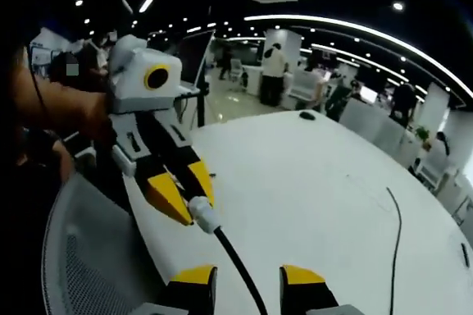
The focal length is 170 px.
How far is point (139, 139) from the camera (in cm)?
13.8
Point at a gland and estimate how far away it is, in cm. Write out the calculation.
Position in the image: (203, 214)
Opposite edges: (194, 221), (213, 209)
Apparent size = sqrt((213 - 194)**2 + (221 - 209)**2) = 22 px
True size ~ 1.9 cm
Distance = focal length * true size / apparent size = 170 * 1.9 / 22 = 14.7 cm
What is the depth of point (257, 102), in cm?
365.1
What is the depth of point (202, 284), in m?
0.077
